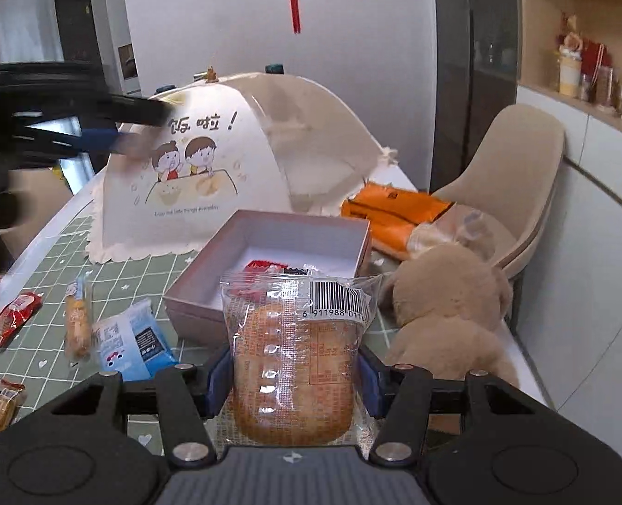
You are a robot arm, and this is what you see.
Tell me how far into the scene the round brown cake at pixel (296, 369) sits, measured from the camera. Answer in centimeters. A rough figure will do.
11 centimeters
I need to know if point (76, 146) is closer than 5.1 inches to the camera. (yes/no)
No
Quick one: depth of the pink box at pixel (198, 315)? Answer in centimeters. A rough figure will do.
34 centimeters
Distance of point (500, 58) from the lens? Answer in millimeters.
1156 millimeters
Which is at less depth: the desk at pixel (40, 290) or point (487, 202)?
The desk at pixel (40, 290)
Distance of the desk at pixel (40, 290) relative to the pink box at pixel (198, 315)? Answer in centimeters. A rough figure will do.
39 centimeters
